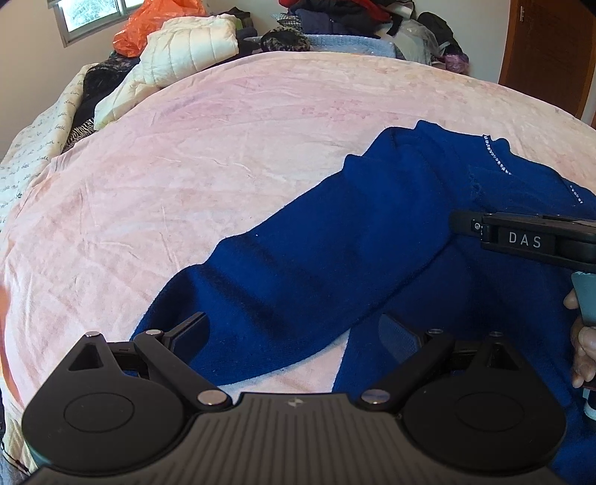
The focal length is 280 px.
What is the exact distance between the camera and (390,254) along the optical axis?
0.683 feet

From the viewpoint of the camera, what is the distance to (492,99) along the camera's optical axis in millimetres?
430

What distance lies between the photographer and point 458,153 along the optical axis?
0.928 feet

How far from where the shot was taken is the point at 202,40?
56.1cm

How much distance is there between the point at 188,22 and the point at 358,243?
0.879 m

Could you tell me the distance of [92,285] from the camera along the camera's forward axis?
21.6 cm

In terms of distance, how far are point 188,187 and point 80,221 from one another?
0.506 feet

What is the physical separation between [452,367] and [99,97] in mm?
1004

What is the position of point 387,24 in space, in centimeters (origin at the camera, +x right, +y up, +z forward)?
(60.5, 147.2, 131.3)

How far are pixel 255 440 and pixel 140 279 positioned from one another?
214 mm

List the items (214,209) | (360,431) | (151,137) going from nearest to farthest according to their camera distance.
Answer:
(360,431), (214,209), (151,137)

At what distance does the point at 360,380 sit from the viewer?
6.21 inches

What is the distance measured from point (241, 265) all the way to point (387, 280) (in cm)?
11.0

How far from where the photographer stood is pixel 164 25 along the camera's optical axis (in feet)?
1.992

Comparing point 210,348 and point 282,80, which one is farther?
point 282,80

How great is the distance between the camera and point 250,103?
0.408m

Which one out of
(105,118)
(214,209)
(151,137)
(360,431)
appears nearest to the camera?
(360,431)

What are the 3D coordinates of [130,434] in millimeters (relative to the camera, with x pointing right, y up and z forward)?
(-36, -40, 43)

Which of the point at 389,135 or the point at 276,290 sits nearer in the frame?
the point at 276,290

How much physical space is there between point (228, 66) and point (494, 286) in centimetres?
69.4

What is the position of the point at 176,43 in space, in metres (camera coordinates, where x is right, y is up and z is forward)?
(-0.325, 0.562, 0.558)

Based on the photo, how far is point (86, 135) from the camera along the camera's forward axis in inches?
22.73

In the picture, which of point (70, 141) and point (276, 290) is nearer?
point (276, 290)
